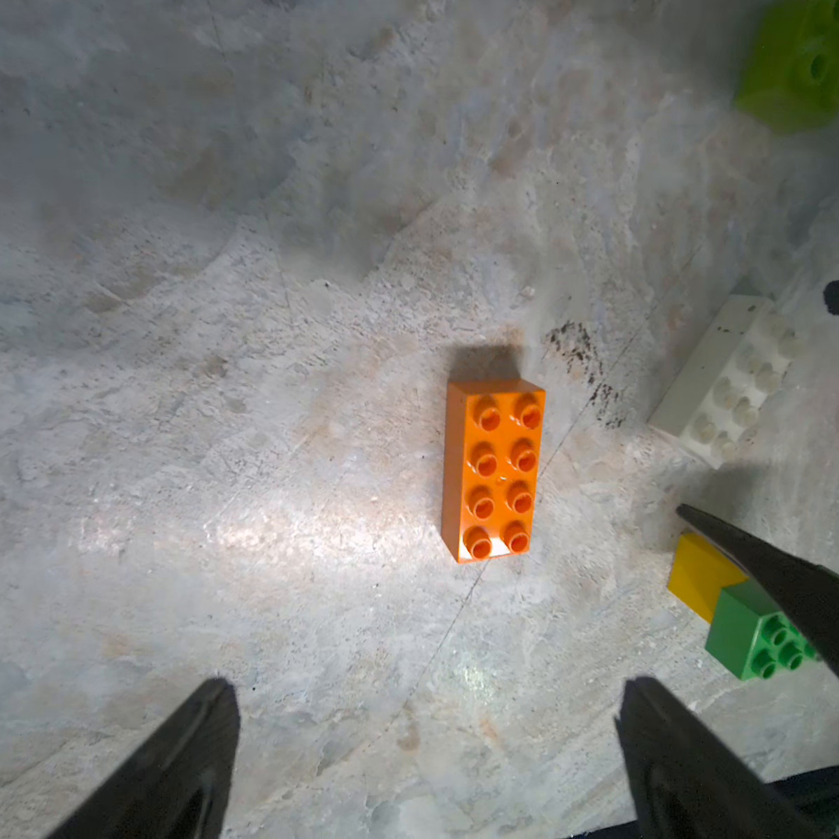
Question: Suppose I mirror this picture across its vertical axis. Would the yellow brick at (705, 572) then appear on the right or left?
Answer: left

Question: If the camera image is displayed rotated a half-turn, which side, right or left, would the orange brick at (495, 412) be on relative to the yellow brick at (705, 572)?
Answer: right

